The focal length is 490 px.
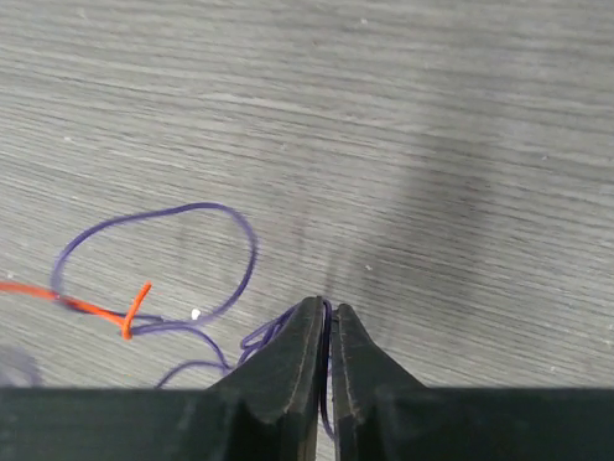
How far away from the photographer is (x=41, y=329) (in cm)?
25.3

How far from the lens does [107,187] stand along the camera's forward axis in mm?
216

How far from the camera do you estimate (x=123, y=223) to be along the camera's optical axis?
0.710 ft

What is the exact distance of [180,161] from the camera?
19.8cm

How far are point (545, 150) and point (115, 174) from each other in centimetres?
16.8

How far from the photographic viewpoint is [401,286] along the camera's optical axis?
0.169 meters

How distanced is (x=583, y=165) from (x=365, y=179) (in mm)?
68

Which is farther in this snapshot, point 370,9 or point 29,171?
point 29,171

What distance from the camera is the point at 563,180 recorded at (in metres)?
0.142

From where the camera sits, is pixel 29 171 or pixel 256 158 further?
pixel 29 171

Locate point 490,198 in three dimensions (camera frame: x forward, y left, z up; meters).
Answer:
(0.152, -0.059, 0.010)

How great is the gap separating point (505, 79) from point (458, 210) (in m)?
0.042

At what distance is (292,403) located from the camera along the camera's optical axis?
0.074m

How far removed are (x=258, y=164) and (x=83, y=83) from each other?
88mm

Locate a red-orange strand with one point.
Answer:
(9, 286)

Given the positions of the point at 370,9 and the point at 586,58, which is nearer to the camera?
the point at 586,58

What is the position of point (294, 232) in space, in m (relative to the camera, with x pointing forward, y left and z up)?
(0.183, 0.005, -0.001)

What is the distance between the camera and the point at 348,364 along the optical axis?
0.093 metres
